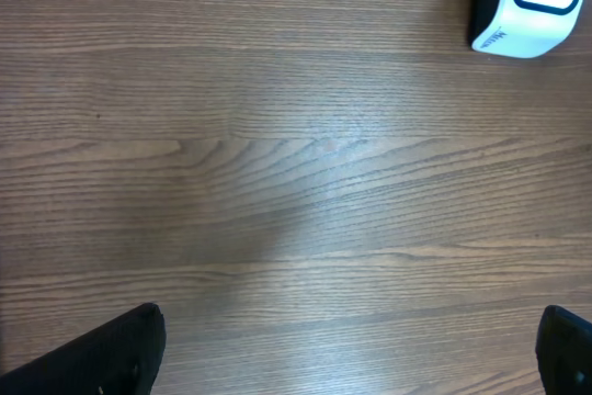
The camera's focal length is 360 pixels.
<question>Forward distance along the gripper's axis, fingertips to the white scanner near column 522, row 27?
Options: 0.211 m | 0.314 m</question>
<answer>0.314 m</answer>
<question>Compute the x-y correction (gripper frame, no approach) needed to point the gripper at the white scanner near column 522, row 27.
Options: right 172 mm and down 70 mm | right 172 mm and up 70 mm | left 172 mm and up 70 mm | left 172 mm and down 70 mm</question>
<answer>right 172 mm and up 70 mm</answer>
